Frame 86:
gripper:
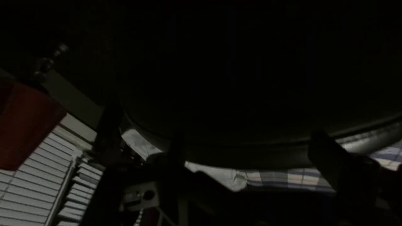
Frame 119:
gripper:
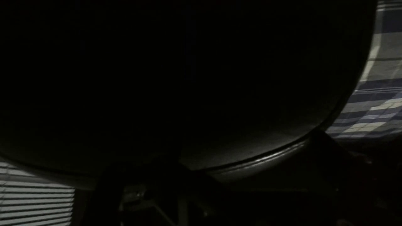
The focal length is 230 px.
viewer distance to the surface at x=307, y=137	16.1 cm.
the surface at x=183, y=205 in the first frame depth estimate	9.7 cm.
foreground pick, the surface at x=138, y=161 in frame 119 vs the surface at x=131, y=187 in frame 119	The surface at x=131, y=187 in frame 119.
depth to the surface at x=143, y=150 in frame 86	94.2 cm.
